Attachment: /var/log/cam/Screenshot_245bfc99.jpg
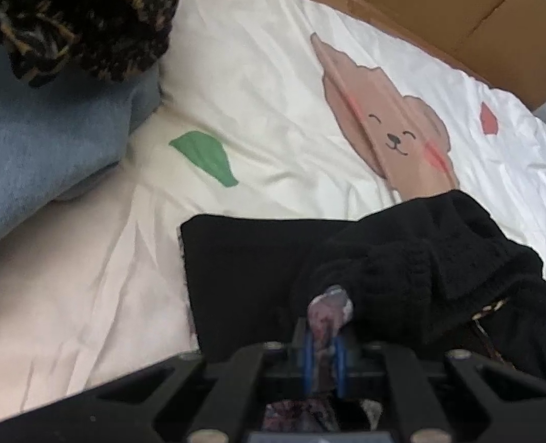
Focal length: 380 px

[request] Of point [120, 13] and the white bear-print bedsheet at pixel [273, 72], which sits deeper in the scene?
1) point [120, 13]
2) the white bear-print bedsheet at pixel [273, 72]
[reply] 2
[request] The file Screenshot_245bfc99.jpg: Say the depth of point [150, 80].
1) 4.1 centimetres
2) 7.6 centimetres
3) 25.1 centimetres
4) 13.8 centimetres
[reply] 3
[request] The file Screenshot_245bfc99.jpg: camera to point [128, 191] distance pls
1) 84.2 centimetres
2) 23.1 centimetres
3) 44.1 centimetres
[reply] 2
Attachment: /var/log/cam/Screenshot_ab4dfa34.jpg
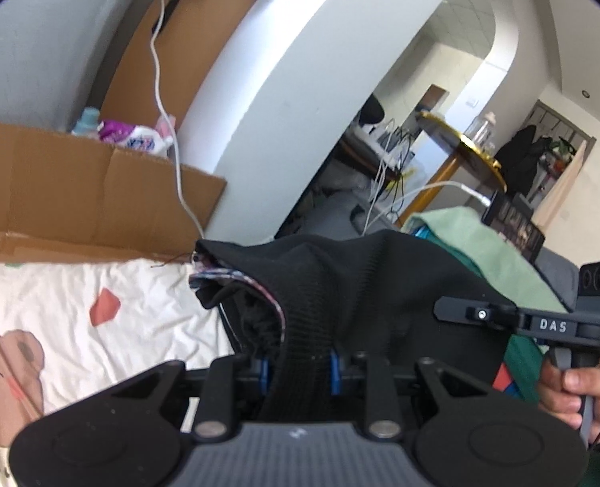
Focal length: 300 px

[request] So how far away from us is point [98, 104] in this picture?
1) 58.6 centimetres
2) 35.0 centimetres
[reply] 1
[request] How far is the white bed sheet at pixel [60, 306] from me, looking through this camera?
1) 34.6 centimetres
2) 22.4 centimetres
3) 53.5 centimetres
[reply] 1
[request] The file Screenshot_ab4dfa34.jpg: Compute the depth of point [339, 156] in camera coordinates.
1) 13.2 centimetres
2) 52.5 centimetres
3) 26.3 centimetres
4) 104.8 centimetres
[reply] 4
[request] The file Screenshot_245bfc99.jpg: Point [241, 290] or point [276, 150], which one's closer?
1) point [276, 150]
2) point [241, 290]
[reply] 2
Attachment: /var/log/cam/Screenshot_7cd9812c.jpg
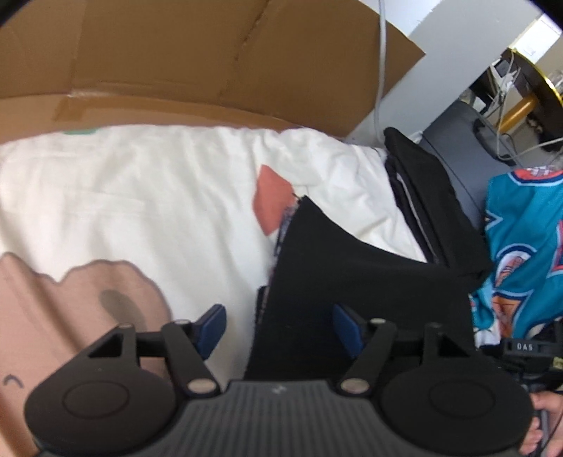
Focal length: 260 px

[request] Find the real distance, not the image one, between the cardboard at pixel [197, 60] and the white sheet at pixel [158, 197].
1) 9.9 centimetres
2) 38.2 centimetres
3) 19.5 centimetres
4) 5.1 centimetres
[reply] 3
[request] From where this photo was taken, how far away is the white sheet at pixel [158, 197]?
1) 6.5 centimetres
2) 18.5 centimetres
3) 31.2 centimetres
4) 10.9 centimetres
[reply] 2
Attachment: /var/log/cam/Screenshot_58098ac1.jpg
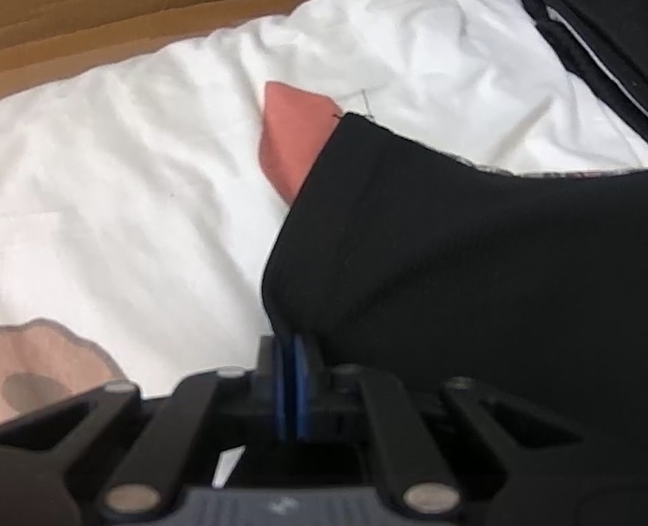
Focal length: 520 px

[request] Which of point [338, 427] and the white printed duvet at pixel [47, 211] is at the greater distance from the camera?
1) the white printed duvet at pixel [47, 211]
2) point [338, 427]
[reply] 1
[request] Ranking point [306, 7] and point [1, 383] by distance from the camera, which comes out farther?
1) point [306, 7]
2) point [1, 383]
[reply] 1
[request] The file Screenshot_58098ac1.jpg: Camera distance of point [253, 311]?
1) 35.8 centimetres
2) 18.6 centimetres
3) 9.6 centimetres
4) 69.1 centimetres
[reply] 2
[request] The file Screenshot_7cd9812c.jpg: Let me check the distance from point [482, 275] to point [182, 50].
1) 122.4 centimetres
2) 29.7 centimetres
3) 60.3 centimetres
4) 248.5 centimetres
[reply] 3
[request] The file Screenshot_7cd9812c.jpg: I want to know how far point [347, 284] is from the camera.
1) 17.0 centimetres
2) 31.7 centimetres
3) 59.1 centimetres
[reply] 1
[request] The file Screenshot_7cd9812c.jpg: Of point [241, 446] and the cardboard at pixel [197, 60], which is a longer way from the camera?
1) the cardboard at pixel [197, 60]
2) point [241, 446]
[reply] 1
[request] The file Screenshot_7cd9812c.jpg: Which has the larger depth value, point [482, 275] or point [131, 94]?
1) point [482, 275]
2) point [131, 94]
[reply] 1
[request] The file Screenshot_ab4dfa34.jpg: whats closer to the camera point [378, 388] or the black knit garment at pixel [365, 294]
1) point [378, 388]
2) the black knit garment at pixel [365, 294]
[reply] 1
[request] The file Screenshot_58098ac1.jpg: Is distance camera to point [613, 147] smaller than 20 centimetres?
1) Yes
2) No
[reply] 2
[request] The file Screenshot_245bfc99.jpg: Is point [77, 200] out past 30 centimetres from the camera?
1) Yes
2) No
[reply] 2
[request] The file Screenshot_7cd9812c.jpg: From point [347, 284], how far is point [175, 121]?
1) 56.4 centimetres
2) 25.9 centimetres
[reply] 2
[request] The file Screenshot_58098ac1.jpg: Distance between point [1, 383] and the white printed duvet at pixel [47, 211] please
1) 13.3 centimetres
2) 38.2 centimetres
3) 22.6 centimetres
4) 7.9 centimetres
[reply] 4
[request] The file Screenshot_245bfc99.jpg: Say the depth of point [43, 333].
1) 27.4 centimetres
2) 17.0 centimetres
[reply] 2
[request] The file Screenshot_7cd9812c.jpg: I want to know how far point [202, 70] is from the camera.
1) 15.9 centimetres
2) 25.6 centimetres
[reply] 2
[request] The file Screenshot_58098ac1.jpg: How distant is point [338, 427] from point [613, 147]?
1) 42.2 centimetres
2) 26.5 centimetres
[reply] 2
